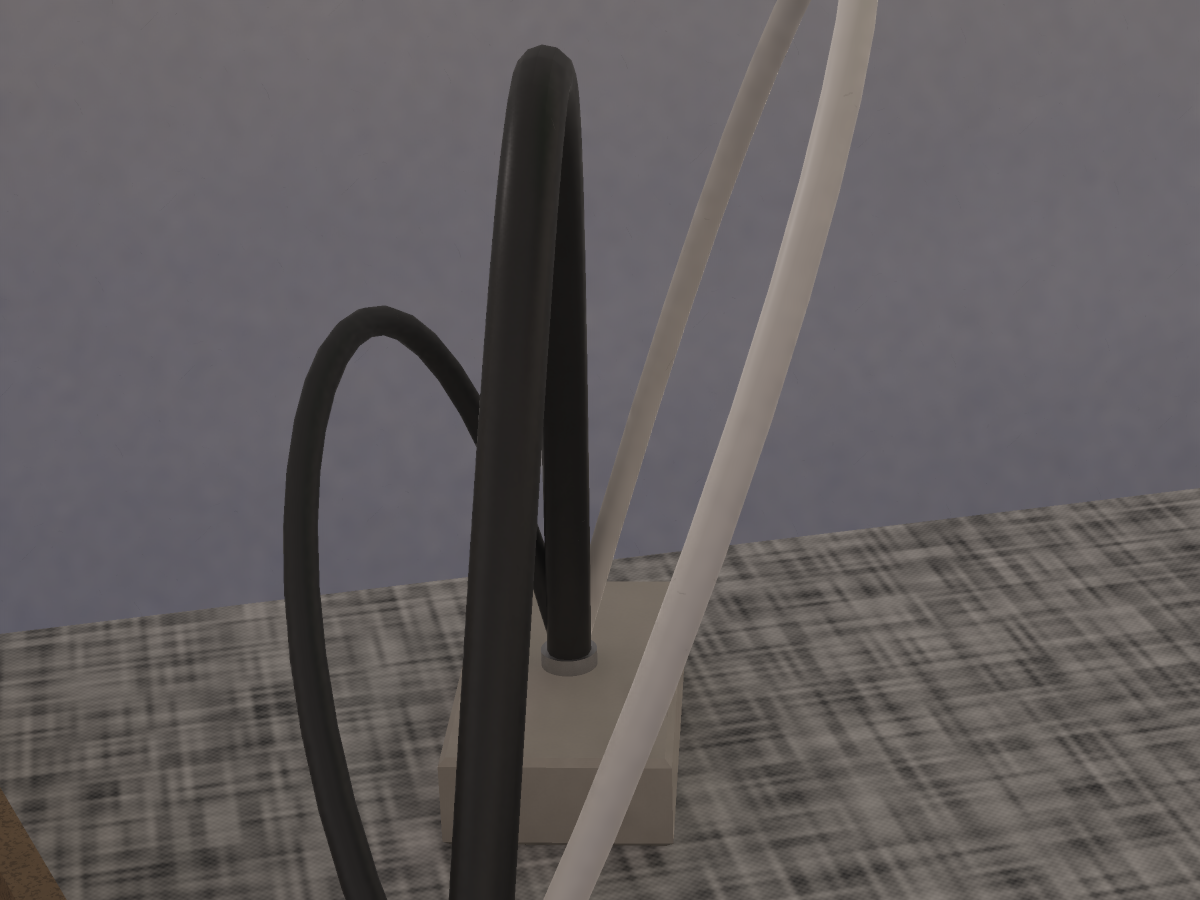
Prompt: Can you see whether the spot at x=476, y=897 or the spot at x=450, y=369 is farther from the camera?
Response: The spot at x=450, y=369

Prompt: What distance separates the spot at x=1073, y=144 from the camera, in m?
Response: About 1.110m

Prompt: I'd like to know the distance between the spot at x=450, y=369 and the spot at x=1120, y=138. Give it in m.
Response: About 0.576m

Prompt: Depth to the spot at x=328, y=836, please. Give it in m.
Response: About 0.468m

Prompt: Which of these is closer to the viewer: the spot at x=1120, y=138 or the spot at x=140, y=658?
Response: The spot at x=140, y=658

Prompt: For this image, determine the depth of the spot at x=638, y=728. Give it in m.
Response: About 0.424m

